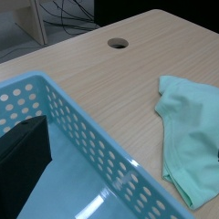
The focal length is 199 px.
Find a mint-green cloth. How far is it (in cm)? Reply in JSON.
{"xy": [193, 123], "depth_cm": 24.9}
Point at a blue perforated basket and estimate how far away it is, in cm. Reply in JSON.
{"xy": [76, 123], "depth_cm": 22.5}
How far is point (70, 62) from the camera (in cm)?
40.2
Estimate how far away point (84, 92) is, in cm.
34.4
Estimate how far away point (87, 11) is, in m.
2.034
